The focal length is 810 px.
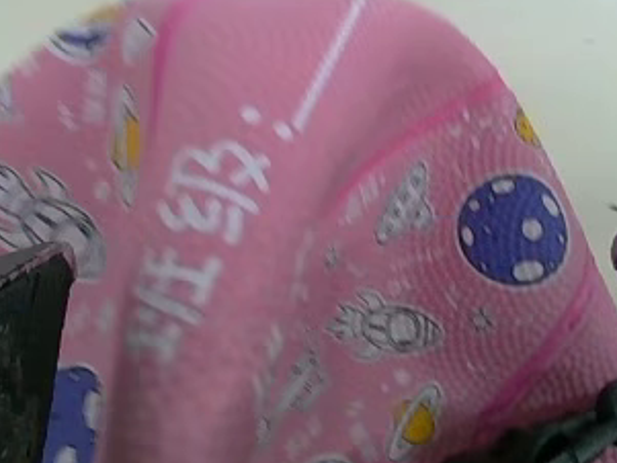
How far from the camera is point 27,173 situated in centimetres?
13.6

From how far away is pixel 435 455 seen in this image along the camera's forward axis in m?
0.153

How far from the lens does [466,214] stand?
142 mm

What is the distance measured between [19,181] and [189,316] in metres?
0.055

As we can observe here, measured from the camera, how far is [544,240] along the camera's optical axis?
0.468ft

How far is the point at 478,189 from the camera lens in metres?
0.141

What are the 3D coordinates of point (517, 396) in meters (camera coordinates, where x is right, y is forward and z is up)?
(0.038, 0.149, -0.030)

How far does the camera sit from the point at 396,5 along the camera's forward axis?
0.128 meters

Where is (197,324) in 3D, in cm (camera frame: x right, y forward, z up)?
(-1.4, 10.0, -1.1)

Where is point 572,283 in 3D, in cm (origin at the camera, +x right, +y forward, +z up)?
(4.6, 14.4, -0.9)

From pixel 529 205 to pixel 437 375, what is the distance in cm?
3.5

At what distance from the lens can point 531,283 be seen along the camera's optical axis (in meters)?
0.144

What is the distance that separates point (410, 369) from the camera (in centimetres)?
15.0

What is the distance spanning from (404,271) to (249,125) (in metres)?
0.046

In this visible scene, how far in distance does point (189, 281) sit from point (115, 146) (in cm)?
3.4

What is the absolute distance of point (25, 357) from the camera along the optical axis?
0.085 m
